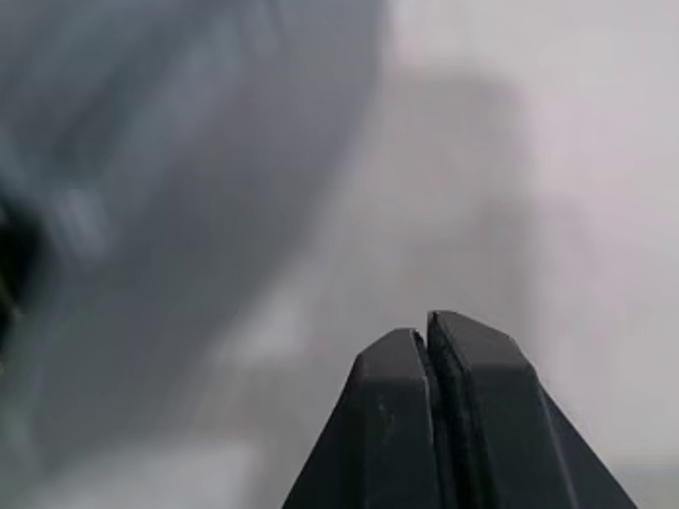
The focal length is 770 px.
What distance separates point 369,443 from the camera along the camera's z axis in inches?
2.61

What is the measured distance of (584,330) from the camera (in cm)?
17.3

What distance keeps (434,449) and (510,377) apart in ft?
0.038

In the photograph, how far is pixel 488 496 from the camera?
0.062 m

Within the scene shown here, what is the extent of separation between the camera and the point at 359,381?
0.075 metres

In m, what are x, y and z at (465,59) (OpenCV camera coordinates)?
(0.031, -0.047, 0.188)

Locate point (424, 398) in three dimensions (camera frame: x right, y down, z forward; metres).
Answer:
(0.008, 0.014, 0.073)

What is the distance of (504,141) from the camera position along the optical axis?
0.185 meters

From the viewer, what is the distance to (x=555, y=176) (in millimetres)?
186

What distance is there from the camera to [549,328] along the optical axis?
0.561 feet

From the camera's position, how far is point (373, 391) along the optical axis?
0.073 metres

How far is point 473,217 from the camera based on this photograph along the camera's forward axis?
0.175 m

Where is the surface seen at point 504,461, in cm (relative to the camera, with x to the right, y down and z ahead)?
(1.4, 1.7, 6.4)
